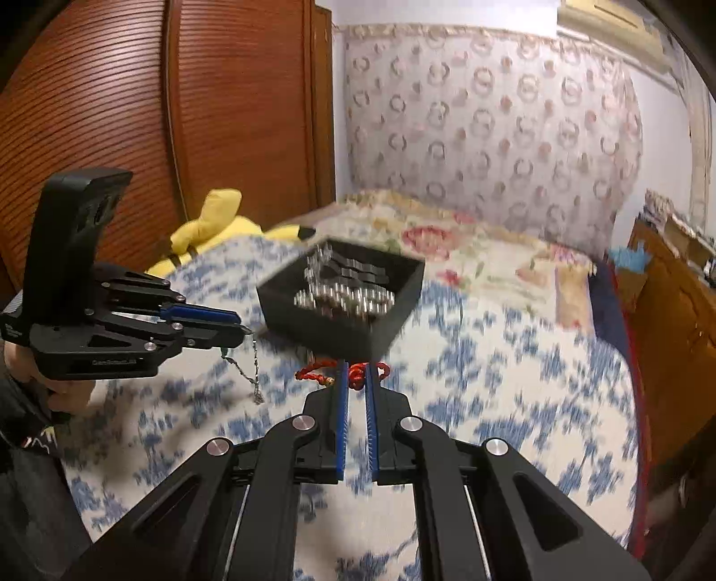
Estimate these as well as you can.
Q1. Depth of the point at x=346, y=237 from the viewer?
(A) 1.060 meters
(B) 0.531 meters
(C) 1.497 meters
(D) 0.750 meters
A1. (A) 1.060 meters

Q2. Estimate the camera's range to the point at x=228, y=415.
(A) 0.205 meters
(B) 0.917 meters
(C) 1.938 meters
(D) 0.434 meters
A2. (A) 0.205 meters

Q3. I'm trying to figure out if the point at x=359, y=450 or the point at x=550, y=147 is closer to the camera. Which?
(A) the point at x=359, y=450
(B) the point at x=550, y=147
A3. (A) the point at x=359, y=450

Q4. What's the distance from my viewpoint to the point at x=245, y=203?
(A) 0.479 meters
(B) 2.179 meters
(C) 1.022 meters
(D) 4.645 meters
A4. (C) 1.022 meters

